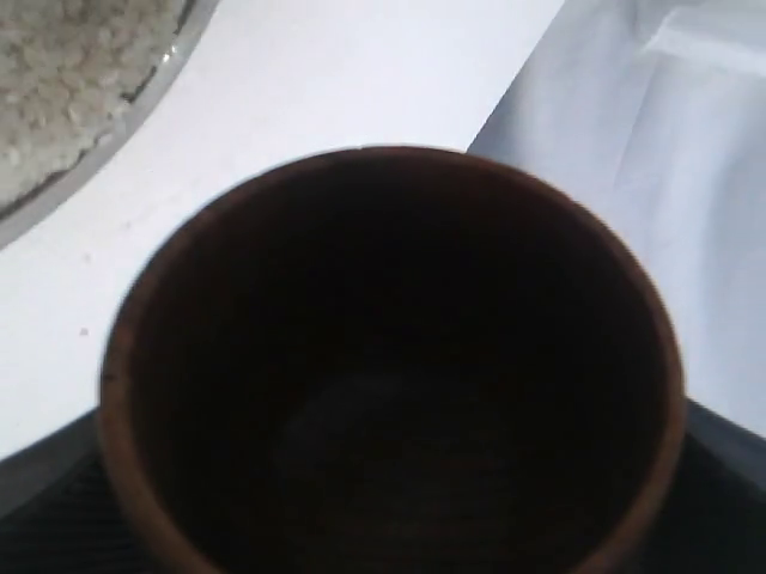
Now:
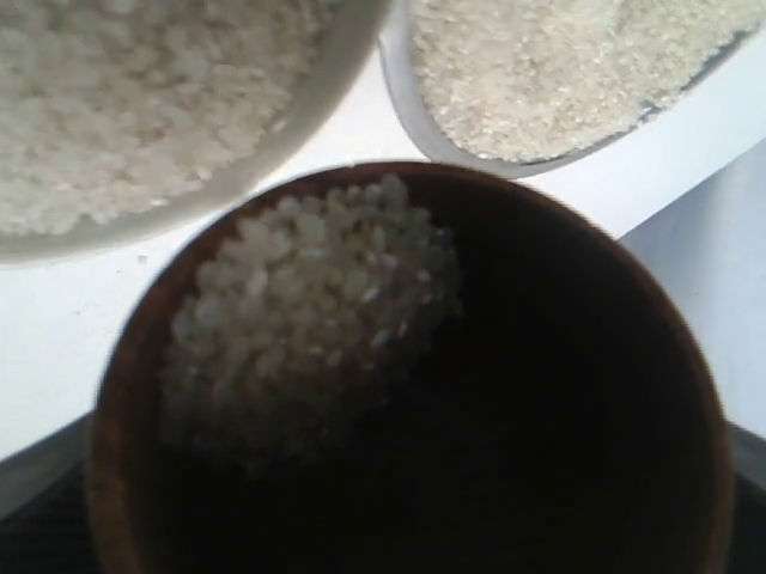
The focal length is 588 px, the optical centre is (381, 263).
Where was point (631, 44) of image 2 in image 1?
out of view
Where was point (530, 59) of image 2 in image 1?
out of view
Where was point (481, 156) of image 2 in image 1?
out of view
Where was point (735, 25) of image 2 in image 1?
out of view
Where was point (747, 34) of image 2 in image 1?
out of view
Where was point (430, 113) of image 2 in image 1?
out of view
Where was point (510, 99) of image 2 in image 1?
out of view
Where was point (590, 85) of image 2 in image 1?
out of view
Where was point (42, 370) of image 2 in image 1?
out of view
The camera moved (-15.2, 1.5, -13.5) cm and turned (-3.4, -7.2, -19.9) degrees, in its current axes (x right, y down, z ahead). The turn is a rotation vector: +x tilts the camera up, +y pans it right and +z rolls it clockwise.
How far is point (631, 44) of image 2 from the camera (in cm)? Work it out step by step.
In image 1: out of view, so can't triangulate
Depth by eye ~ 23.2 cm
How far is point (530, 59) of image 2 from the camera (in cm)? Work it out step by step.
In image 1: out of view, so can't triangulate
Depth by eye ~ 19.6 cm
